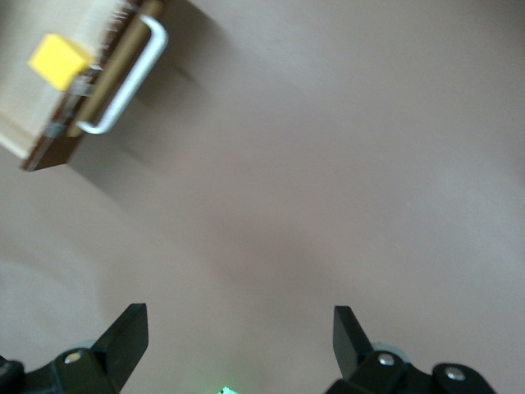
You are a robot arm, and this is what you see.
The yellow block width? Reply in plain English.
roughly 0.055 m

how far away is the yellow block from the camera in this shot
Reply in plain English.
Roughly 0.385 m.

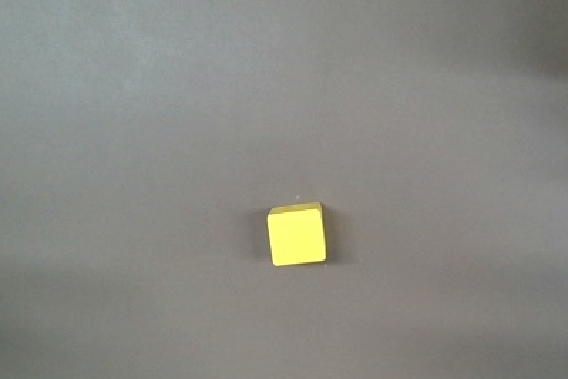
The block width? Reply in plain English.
roughly 0.054 m

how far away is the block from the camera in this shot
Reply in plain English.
Roughly 0.512 m.

